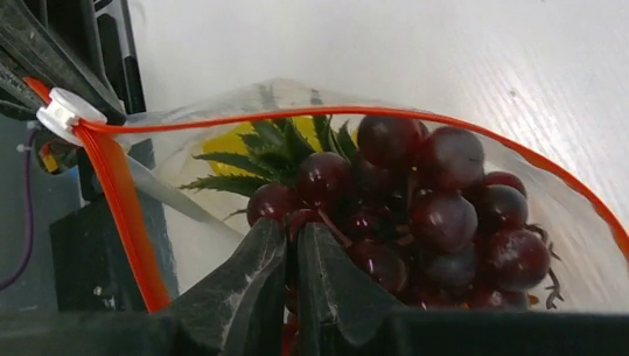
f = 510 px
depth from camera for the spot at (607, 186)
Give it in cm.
Around 30.9 centimeters.
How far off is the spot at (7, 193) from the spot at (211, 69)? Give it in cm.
My estimate is 28.6 centimeters.
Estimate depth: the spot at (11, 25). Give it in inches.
5.5 inches, roughly.
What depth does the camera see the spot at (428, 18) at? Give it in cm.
About 38.3 centimeters from the camera.
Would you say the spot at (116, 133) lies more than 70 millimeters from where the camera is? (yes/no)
yes
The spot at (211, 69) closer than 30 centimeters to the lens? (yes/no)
no
